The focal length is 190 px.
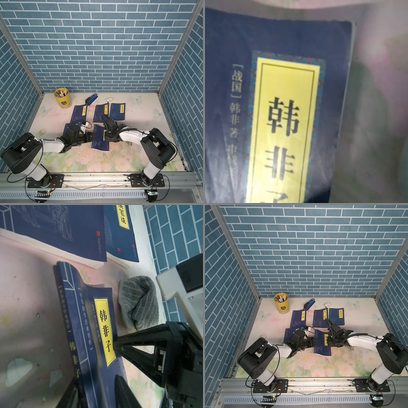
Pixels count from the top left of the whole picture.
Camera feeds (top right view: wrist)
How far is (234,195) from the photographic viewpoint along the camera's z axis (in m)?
0.097

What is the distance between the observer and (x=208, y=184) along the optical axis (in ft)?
0.321

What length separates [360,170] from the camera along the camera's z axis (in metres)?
0.091

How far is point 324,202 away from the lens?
0.089m

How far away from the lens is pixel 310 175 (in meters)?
0.089

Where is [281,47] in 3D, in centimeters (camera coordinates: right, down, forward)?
(-1.1, -2.2, 8.5)

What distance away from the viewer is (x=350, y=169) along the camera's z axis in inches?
3.63

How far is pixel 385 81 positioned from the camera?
8.5 centimetres

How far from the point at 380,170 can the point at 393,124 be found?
0.021 m

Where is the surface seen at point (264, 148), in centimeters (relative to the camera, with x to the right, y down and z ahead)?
(-2.0, 2.1, 9.1)

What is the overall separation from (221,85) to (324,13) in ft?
0.190

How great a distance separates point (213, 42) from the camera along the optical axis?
9.1cm

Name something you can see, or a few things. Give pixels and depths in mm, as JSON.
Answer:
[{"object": "yellow label", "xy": [283, 151], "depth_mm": 90}]
